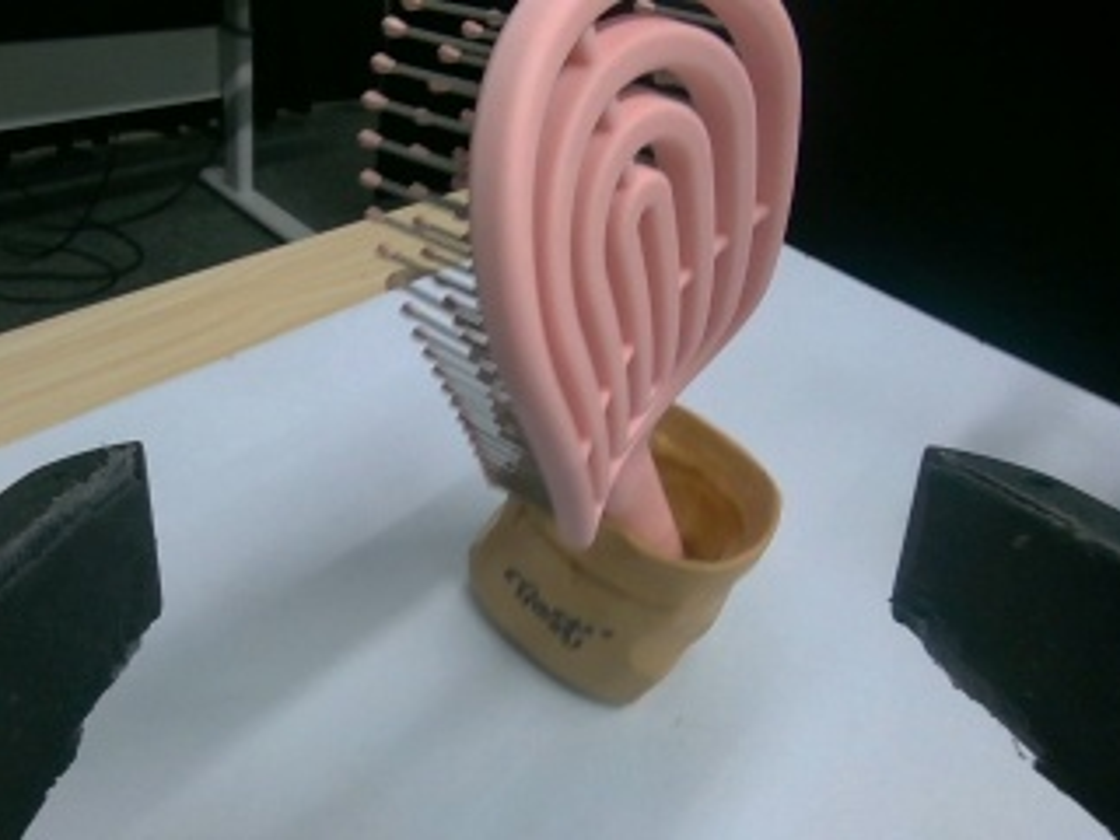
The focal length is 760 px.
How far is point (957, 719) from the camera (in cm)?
27.5
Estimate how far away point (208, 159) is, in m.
1.977
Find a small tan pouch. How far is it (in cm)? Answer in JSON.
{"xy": [628, 593], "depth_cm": 21.7}
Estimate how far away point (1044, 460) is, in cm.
41.1
